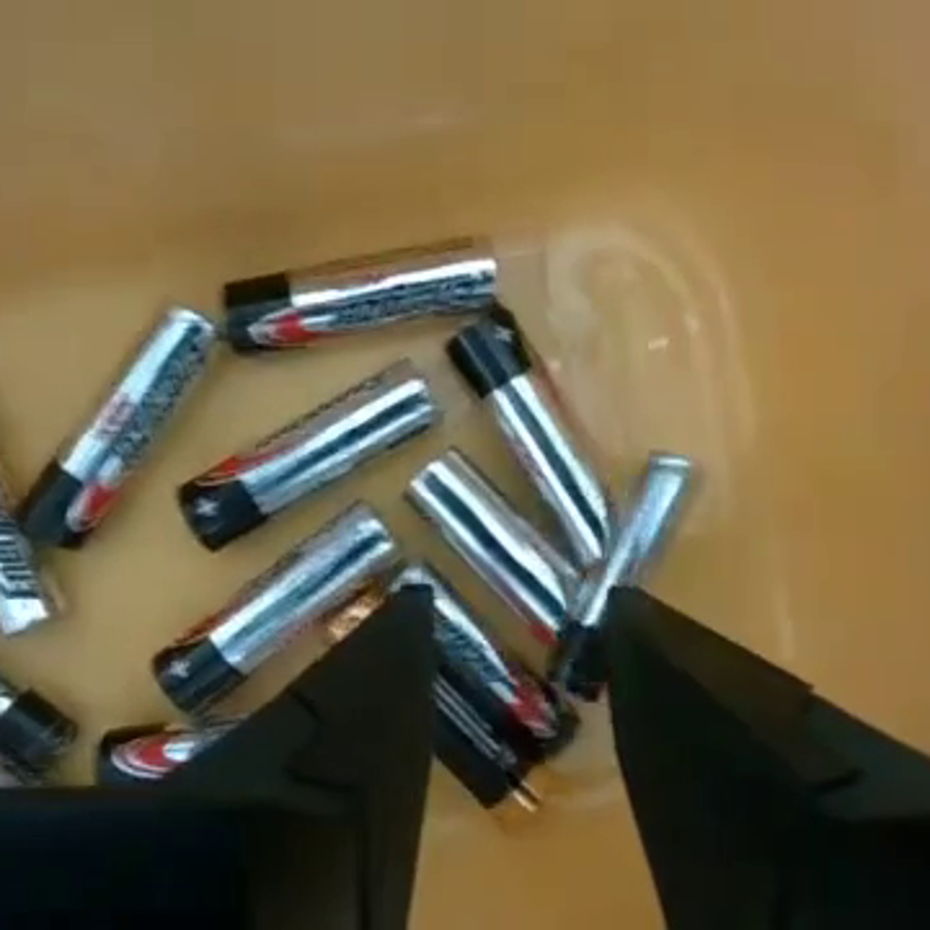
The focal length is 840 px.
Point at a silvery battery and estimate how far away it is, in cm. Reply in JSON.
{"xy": [502, 546], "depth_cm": 14.6}
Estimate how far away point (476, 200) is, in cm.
15.3
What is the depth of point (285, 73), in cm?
11.3
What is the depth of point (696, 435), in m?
0.160
